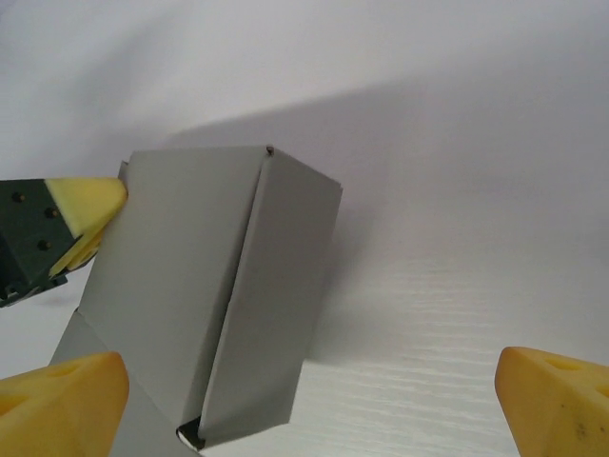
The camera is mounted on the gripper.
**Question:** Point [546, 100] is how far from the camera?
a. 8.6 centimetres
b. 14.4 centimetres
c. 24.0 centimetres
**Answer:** b.

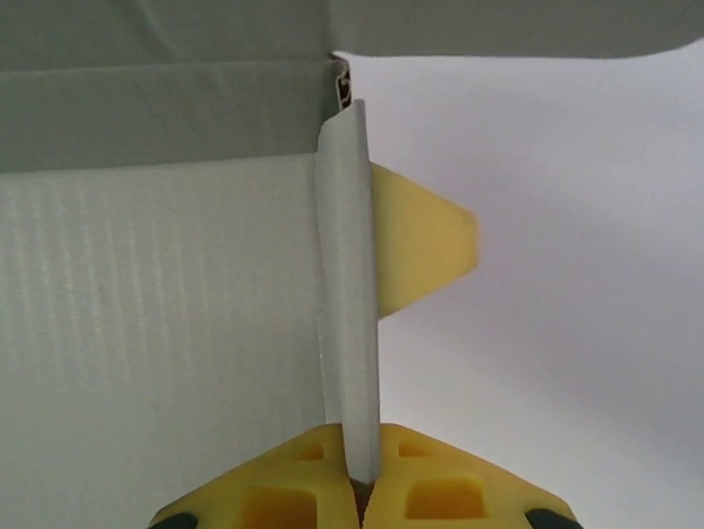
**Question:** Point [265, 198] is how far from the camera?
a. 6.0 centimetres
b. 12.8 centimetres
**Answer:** b.

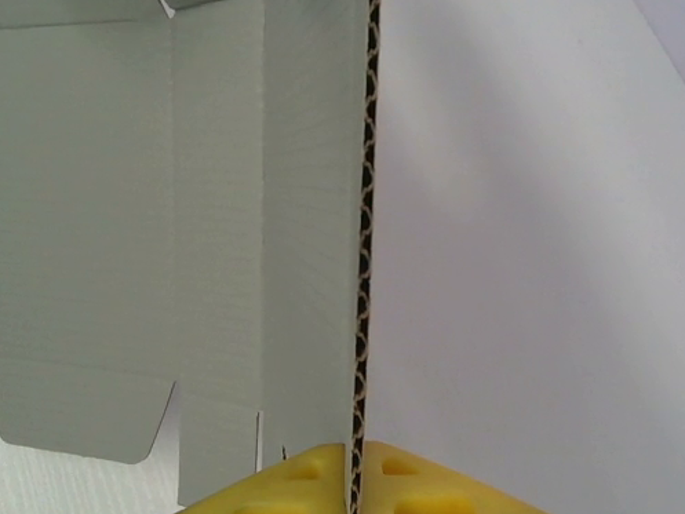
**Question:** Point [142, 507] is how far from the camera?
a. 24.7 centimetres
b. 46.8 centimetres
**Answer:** a.

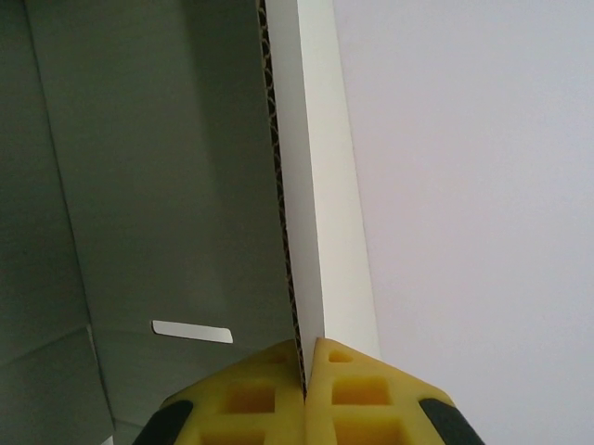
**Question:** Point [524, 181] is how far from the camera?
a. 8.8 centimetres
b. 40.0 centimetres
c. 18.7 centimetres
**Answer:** b.

